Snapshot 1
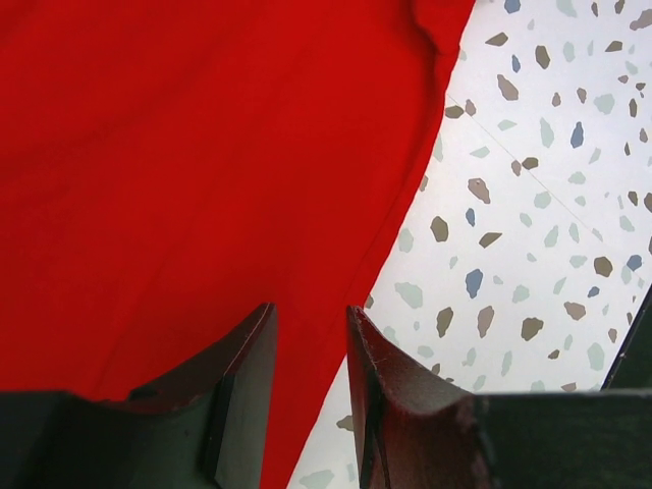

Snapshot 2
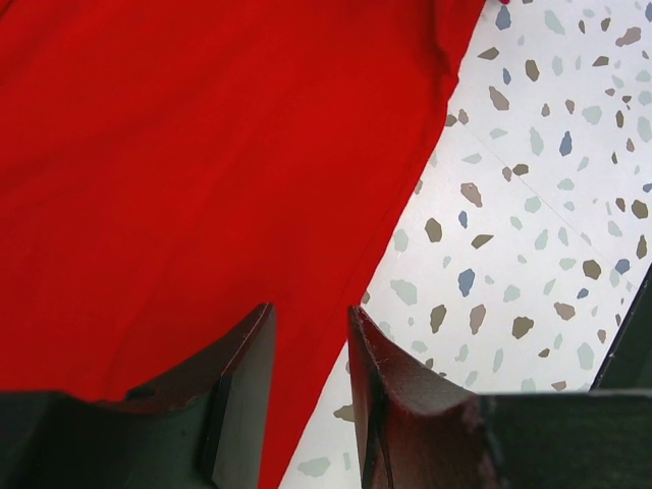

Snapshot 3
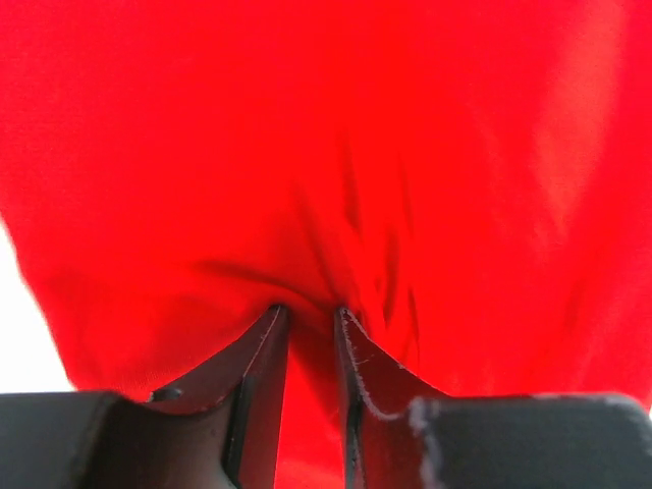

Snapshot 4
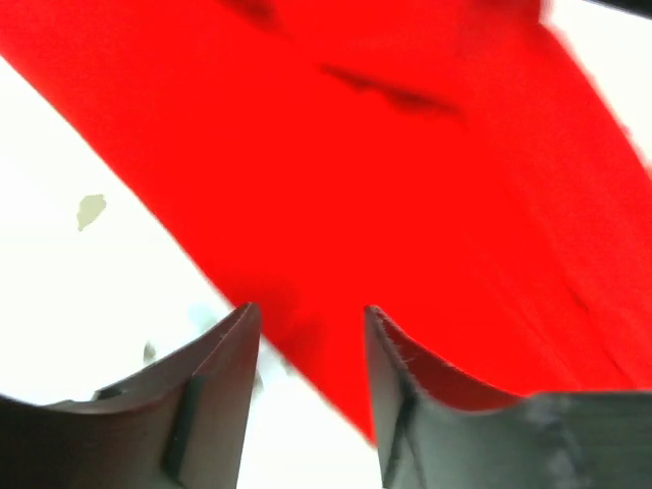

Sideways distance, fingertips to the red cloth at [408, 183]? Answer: 46mm right
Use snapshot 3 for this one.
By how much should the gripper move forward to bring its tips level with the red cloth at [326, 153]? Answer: 26mm
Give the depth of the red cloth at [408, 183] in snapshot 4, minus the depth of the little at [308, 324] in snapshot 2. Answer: -36mm
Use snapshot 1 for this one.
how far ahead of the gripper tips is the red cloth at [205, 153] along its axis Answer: 88mm
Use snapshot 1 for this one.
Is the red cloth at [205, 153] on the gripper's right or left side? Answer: left
